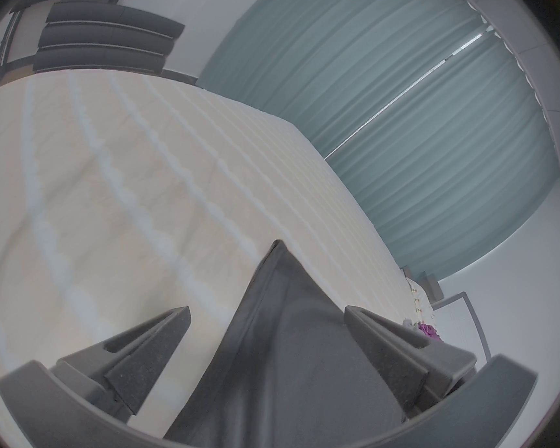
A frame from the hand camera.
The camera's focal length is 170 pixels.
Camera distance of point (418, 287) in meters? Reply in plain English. Point (418, 287) is at a depth of 1.095 m.
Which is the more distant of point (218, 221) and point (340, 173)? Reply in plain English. For point (218, 221) versus point (340, 173), the deeper object is point (340, 173).
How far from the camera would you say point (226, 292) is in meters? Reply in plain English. The distance between the lens and point (226, 292) is 0.142 m.
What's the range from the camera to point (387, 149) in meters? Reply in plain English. Point (387, 149) is at a depth of 1.155 m.
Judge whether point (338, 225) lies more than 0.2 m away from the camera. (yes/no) Yes
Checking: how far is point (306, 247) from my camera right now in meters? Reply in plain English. The camera sees point (306, 247) at a depth of 0.285 m.
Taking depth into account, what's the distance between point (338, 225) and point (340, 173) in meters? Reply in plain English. The direct distance between point (338, 225) and point (340, 173) works out to 1.035 m.
